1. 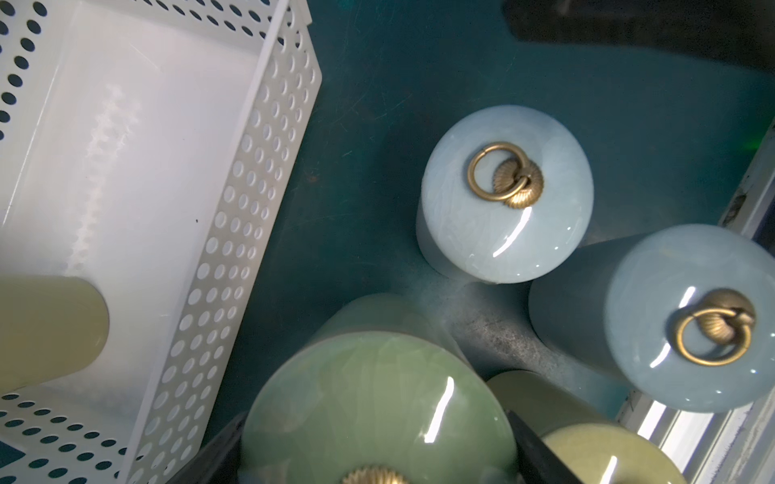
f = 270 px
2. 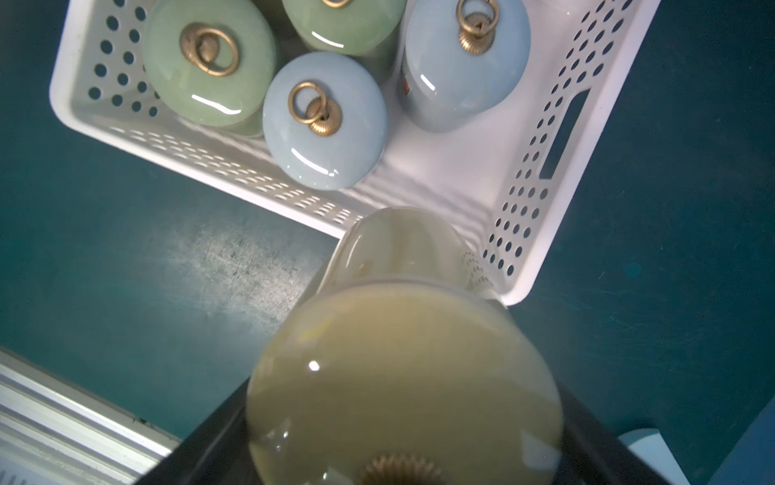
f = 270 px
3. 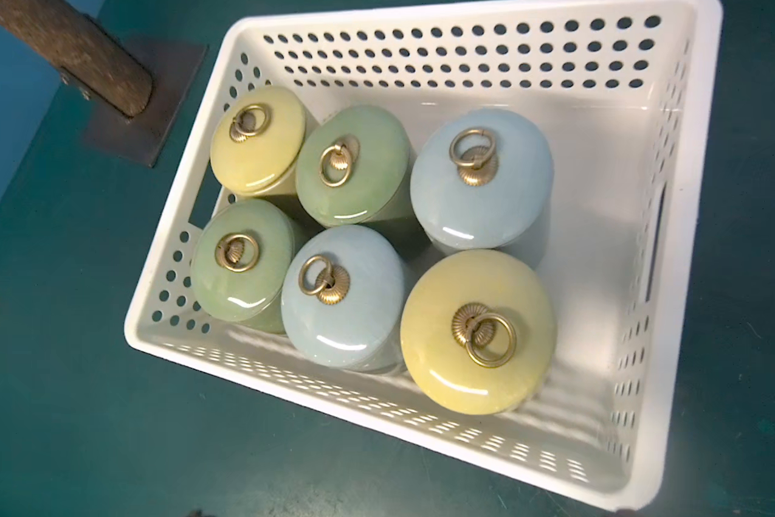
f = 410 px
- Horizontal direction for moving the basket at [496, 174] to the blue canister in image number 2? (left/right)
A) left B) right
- A
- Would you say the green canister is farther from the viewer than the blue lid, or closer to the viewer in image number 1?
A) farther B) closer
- B
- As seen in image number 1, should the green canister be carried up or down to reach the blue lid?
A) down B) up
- B
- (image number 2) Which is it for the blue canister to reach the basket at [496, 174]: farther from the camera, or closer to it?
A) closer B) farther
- B
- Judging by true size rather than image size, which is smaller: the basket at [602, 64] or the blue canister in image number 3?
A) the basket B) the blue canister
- B
